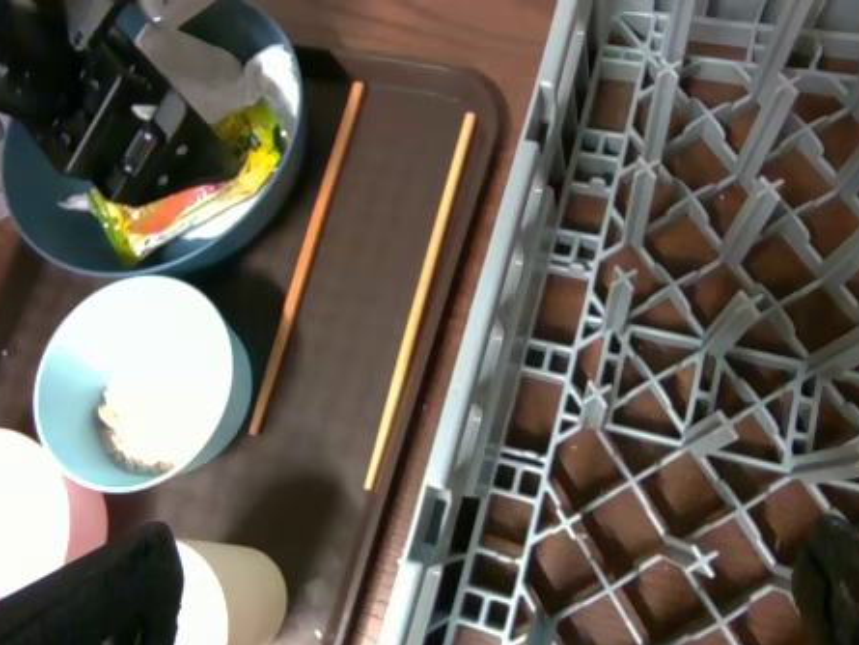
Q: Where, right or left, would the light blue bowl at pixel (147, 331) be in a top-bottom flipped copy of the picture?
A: left
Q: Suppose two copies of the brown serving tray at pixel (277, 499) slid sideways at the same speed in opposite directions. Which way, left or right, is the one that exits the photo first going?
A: left
